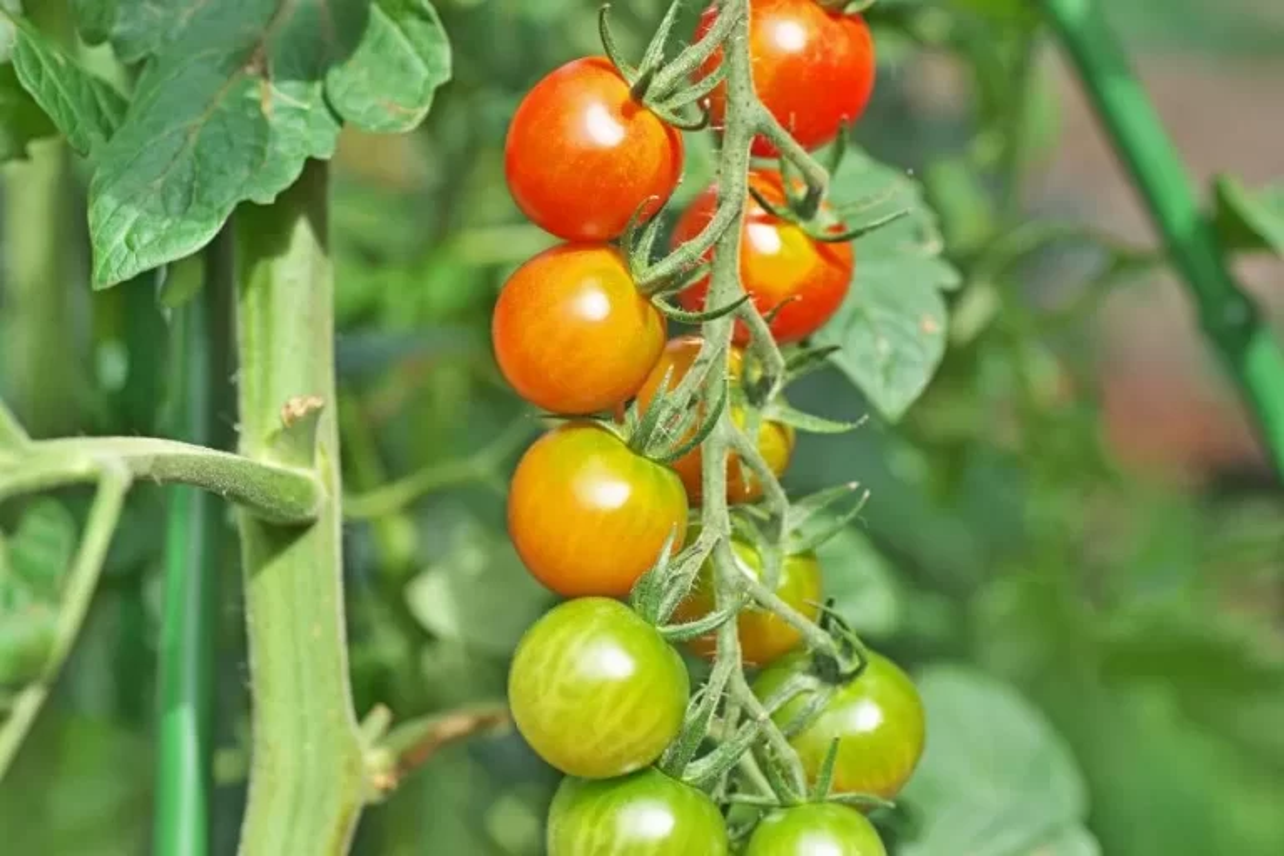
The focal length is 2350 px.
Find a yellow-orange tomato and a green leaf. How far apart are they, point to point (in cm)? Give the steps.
Yellow-orange tomato: pixel (592, 512), depth ≈ 33.6 cm
Green leaf: pixel (891, 288), depth ≈ 43.8 cm
Difference in the image plane ≈ 6.6 cm
Depth difference = 43.8 - 33.6 = 10.2 cm
Total distance = sqrt(difference in the image plane^2 + depth difference^2) = sqrt(6.6^2 + 10.2^2) = 12.1 cm
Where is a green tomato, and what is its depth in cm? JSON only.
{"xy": [597, 689], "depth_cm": 32.2}
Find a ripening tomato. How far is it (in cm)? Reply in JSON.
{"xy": [589, 152], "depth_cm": 33.8}
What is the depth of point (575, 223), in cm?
34.7
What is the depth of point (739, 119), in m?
0.337
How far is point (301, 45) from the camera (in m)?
0.384
